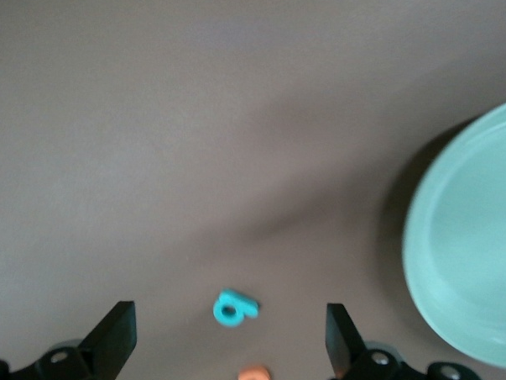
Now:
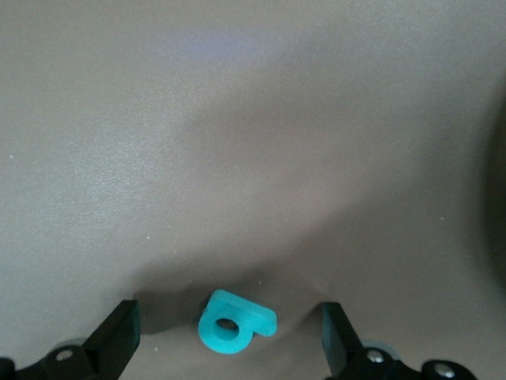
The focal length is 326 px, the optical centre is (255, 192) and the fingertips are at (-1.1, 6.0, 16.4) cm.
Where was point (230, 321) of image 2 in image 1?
[231, 307]
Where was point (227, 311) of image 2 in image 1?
[230, 301]
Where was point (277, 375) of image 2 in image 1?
[257, 339]
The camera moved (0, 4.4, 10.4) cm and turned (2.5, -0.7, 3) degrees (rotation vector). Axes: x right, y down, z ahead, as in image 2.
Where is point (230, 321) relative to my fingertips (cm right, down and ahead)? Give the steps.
In image 1: (231, 307)
Lens distortion: small, but the parallax is too slight for a reliable depth
Estimated depth ≈ 14.6 cm
Right of the camera = (x − centre x) × depth ÷ focal length = (230 − 255) × 14.6 ÷ 326 = -1.1 cm
Down from the camera = (y − centre y) × depth ÷ focal length = (321 − 192) × 14.6 ÷ 326 = 5.8 cm
Offset = (right, down, depth) − fingertips = (-1.1, 5.8, 14.6) − (-1.1, 6.0, 16.4) = (0.0, -0.2, -1.8) cm
Between the fingers? yes
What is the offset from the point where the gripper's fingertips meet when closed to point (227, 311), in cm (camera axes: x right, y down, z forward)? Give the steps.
In image 1: (230, 301)
Lens distortion: small, but the parallax is too slight for a reliable depth
Estimated depth ≈ 13.7 cm
Right of the camera = (x − centre x) × depth ÷ focal length = (227 − 255) × 13.7 ÷ 326 = -1.2 cm
Down from the camera = (y − centre y) × depth ÷ focal length = (311 − 192) × 13.7 ÷ 326 = 5.0 cm
Offset = (right, down, depth) − fingertips = (-1.2, 5.0, 13.7) − (-1.1, 6.0, 16.4) = (-0.1, -1.0, -2.7) cm
Between the fingers? maybe
